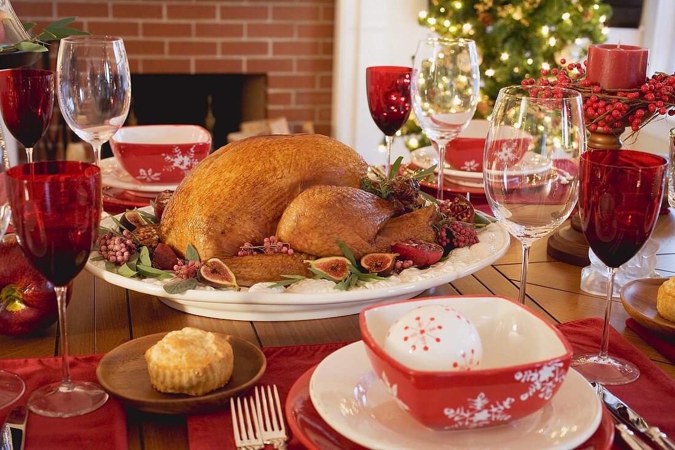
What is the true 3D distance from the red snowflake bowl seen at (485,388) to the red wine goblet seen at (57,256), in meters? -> 0.378 m
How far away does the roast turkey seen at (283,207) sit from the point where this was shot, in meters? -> 1.250 m
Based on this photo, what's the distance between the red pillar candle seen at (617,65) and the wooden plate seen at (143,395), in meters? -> 0.721 m
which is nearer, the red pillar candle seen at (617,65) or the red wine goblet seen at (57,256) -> the red wine goblet
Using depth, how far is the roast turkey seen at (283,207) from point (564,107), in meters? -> 0.370 m
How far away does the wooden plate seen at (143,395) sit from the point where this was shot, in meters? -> 0.953 m
